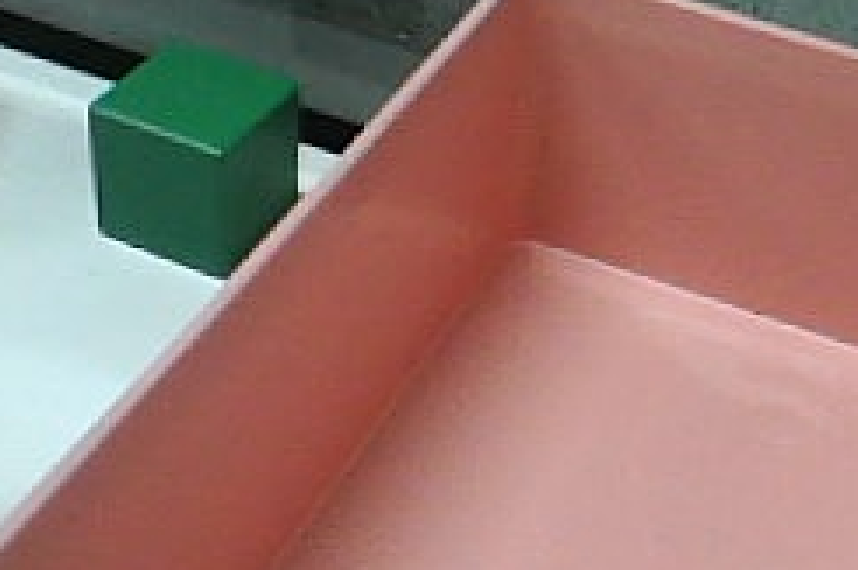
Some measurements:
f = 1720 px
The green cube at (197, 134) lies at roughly 0.530 m from the camera.
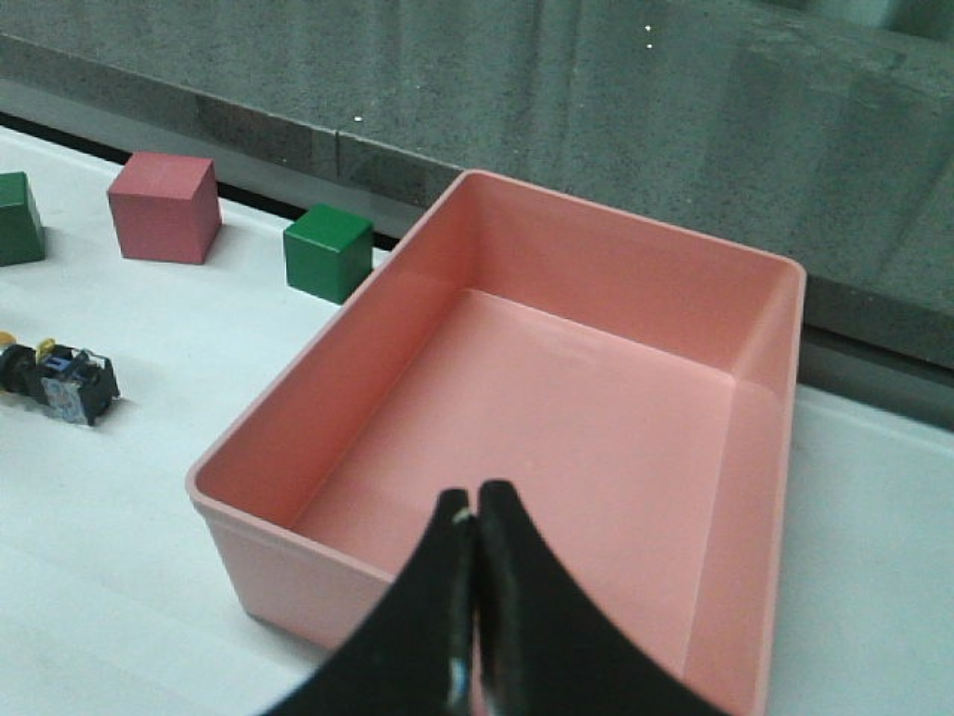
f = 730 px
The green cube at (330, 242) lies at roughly 0.530 m from the camera.
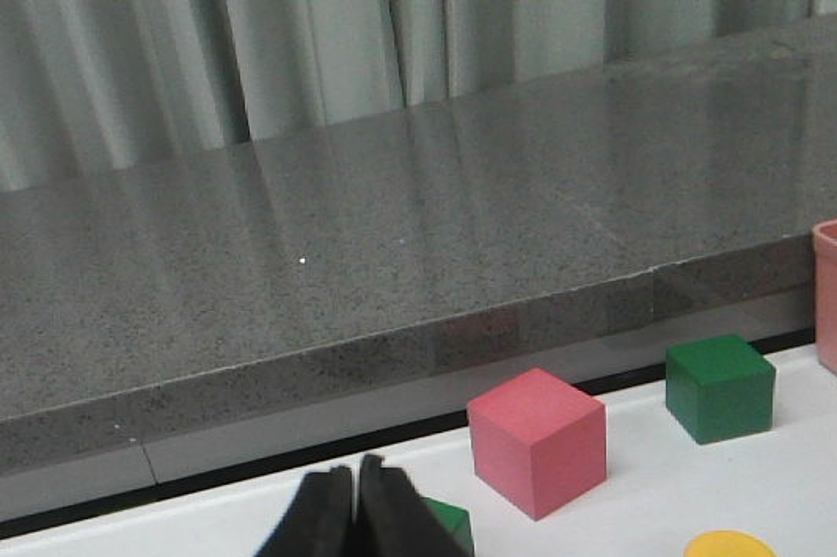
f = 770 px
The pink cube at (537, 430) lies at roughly 0.462 m from the camera.
